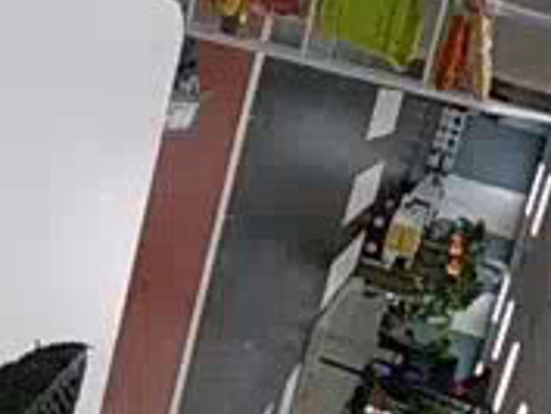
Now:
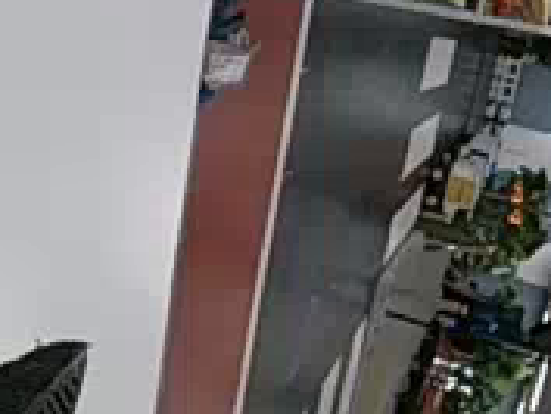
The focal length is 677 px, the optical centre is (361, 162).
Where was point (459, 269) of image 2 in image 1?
[396, 316]
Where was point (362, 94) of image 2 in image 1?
[308, 141]
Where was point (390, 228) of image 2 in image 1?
[329, 274]
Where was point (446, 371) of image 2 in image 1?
out of view
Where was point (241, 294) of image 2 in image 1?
[173, 337]
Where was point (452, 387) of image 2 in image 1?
out of view
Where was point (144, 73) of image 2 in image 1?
[106, 159]
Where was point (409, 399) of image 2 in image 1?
out of view
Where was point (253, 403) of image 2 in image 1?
out of view
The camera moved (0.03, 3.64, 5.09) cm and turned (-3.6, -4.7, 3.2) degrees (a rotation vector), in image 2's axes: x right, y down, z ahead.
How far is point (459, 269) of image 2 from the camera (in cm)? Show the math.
Same point in image 1: (396, 316)
Lens distortion: small
Corrected for the turn = (396, 316) rotated by (3.6, 4.7, -3.2) degrees = (459, 269)
Shift in x = 459 − 459 = 0 px, too small to triangulate
Estimated depth ≈ 1050.0 cm
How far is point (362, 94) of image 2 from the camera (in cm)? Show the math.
Same point in image 1: (308, 141)
Lens distortion: small
Corrected for the turn = (308, 141) rotated by (3.6, 4.7, -3.2) degrees = (361, 100)
Shift in y = 100 − 94 = 6 px, too small to triangulate
Estimated depth ≈ 447.2 cm
